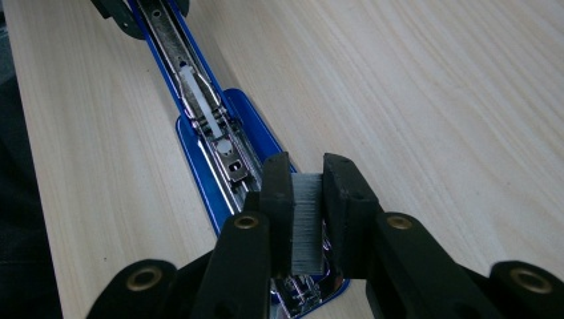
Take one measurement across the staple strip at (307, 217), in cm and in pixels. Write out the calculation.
Real size ≈ 3.4 cm
Edges: (307, 173), (307, 273)
Size in pixels = 273 - 173 = 100 px
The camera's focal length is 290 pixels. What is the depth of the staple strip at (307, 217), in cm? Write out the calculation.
Depth = focal length · real size / size in pixels = 290 · 3.4 / 100 = 9.9 cm
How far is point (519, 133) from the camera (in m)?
0.17
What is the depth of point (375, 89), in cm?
18.2
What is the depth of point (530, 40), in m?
0.18
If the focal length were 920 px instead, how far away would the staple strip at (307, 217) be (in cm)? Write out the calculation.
Depth = focal length · real size / size in pixels = 920 · 3.4 / 100 = 31.3 cm
